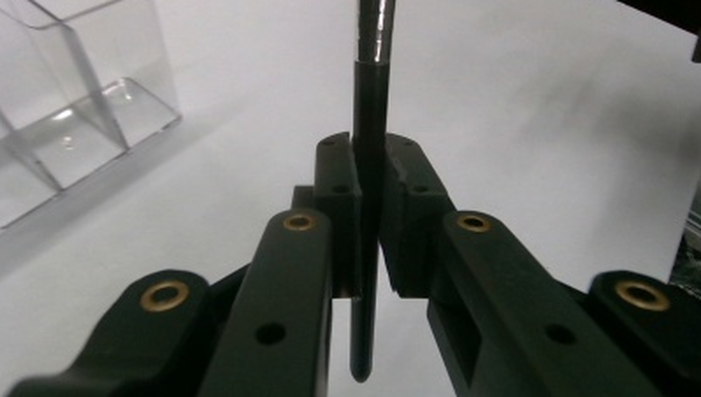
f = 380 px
**Question:** Is there a pen in this image?
**Answer:** Yes

**Question:** What's the front-to-back distance from the point at (x=55, y=385) to the point at (x=343, y=79), relative to the camera? Round it.
**Answer:** About 10 in

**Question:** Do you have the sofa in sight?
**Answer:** No

**Question:** Locate the organizer with one point.
**Answer:** (x=57, y=115)

**Question:** quick q: the point at (x=469, y=360) farther from cam than the point at (x=273, y=360)?
**Answer:** Yes

